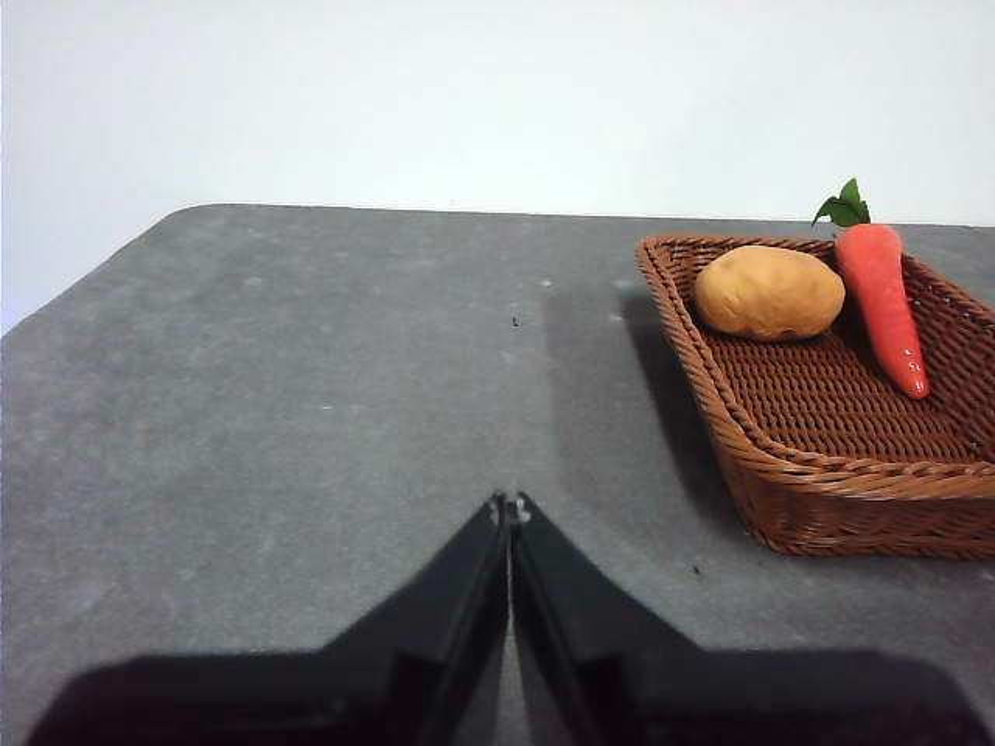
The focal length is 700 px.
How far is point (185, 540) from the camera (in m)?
0.308
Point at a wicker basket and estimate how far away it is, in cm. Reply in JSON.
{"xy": [841, 465], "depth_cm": 26.6}
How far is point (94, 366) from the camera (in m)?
0.435
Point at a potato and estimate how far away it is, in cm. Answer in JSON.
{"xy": [765, 294], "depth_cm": 44.6}
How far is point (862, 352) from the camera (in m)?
0.464
